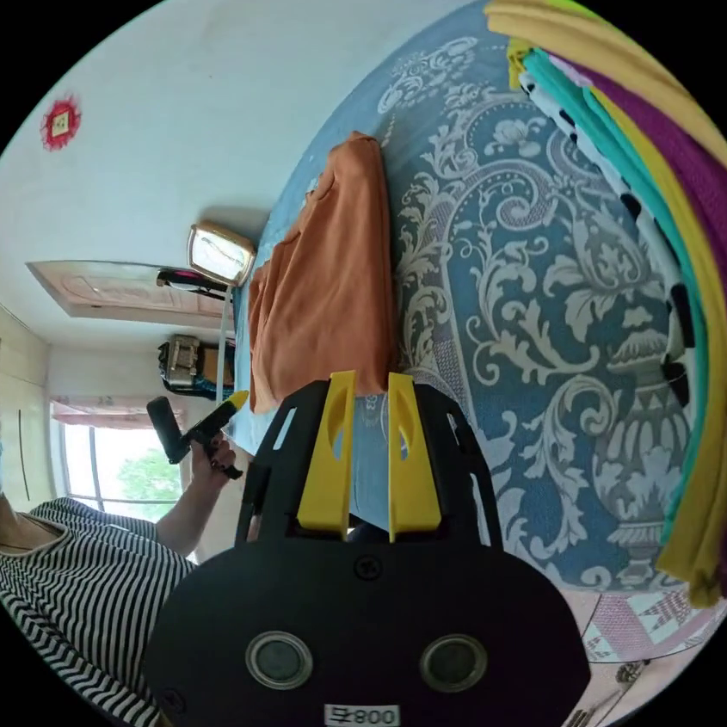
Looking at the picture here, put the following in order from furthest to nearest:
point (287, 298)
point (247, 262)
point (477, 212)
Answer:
point (247, 262), point (287, 298), point (477, 212)

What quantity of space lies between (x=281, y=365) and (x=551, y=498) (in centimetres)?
29.2

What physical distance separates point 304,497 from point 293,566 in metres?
0.023

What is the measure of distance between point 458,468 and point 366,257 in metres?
0.173

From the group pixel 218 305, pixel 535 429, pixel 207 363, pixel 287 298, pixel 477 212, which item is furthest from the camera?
pixel 207 363

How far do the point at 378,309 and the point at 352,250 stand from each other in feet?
0.244

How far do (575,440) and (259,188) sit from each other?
36.98 inches

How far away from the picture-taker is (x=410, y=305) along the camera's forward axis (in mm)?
174

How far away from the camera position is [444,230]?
0.153 m

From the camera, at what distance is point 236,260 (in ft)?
2.982

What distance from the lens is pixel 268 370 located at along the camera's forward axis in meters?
0.322

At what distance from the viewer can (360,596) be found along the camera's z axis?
35 mm

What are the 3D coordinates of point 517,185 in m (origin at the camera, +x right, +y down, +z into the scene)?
(0.091, -0.110, 0.106)

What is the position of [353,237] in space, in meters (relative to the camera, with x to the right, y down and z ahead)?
(-0.010, -0.119, 0.213)

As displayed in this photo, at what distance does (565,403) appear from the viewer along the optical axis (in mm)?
82

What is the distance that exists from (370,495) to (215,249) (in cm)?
106.8

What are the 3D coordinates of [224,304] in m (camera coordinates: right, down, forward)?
(-0.657, -0.289, 1.032)

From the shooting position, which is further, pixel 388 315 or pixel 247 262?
pixel 247 262

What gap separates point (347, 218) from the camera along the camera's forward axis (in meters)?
0.224

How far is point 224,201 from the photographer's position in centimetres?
66.5

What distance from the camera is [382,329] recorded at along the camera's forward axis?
6.86 inches

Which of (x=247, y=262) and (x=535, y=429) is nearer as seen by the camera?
(x=535, y=429)

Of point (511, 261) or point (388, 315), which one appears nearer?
point (511, 261)
